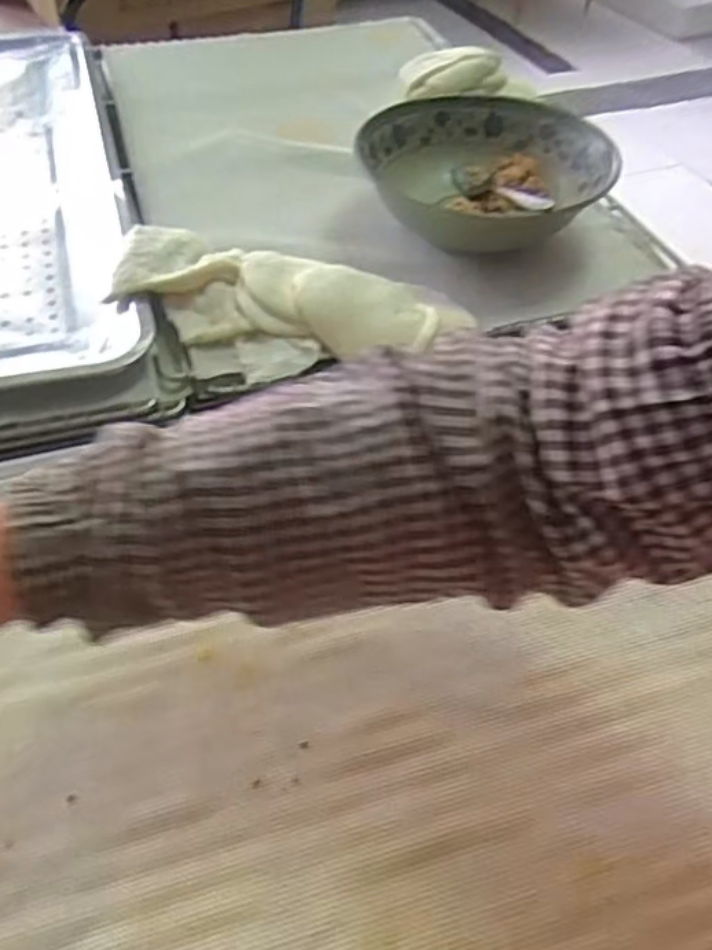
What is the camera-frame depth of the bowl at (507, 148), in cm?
66.5
